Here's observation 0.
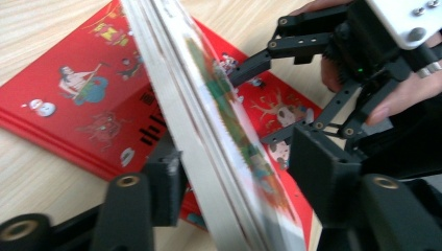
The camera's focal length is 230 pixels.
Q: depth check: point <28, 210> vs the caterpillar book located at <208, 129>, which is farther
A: point <28, 210>
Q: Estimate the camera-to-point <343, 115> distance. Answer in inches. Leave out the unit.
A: 11.3
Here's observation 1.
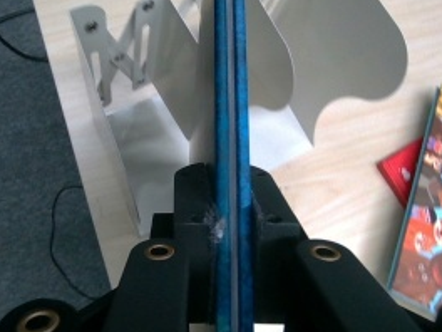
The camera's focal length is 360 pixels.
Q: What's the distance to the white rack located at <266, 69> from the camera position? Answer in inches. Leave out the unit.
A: 12.1
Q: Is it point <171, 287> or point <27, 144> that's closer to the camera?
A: point <171, 287>
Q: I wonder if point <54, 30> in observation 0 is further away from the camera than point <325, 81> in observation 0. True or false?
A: false
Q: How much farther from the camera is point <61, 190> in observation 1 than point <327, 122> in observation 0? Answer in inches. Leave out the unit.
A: 30.9
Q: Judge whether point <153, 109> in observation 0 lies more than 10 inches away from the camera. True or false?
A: false
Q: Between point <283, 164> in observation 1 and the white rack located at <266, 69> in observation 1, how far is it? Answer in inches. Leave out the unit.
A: 5.6
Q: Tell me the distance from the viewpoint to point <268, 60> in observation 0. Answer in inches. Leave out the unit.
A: 7.7
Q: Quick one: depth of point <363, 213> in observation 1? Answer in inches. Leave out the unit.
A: 16.9
